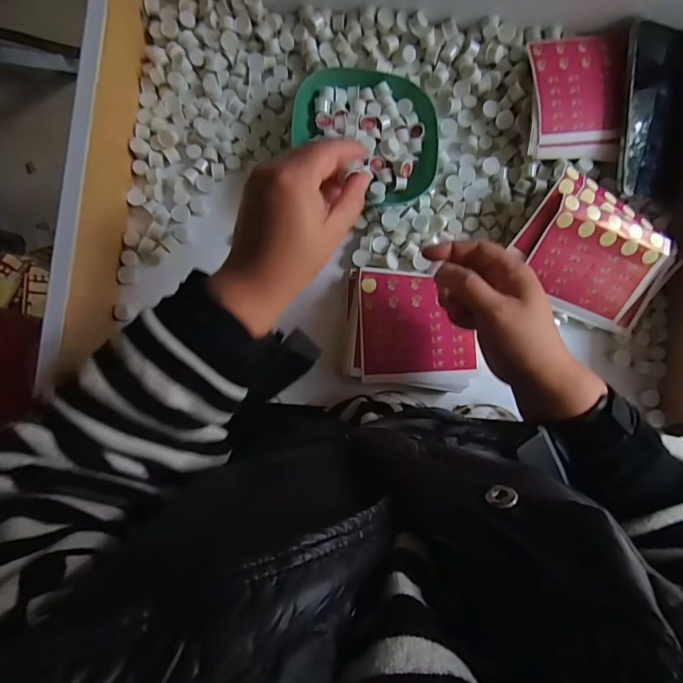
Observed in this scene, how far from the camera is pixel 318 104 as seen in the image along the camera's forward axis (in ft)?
1.274

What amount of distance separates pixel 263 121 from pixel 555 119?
0.287 meters

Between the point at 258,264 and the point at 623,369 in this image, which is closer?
the point at 258,264

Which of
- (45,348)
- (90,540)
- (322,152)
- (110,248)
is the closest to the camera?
(90,540)

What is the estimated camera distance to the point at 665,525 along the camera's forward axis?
27.3 cm

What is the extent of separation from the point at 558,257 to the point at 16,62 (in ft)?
3.062

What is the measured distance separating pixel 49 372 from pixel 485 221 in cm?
40.9

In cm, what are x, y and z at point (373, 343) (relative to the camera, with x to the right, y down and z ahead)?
(3.1, 0.1, 38.9)

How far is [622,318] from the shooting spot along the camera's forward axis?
40.7 cm

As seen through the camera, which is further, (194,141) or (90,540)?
(194,141)

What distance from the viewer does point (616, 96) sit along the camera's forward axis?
1.244ft

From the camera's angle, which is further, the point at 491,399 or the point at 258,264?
the point at 491,399

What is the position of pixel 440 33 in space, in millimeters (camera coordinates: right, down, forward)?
(100, -309, 396)

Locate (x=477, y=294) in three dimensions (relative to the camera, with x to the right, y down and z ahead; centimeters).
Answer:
(9.4, -3.3, 28.0)

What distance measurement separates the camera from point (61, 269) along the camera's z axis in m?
0.334

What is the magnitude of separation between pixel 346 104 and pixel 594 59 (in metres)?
0.242

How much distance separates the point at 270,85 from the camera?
0.411m

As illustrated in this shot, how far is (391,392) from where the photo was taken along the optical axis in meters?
0.420

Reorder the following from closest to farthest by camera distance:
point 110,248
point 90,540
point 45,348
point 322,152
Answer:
1. point 90,540
2. point 322,152
3. point 45,348
4. point 110,248

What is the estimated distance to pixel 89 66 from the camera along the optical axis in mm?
338

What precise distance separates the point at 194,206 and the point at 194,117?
0.091 metres

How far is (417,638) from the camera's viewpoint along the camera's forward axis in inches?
5.92

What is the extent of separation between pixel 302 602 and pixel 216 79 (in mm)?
450
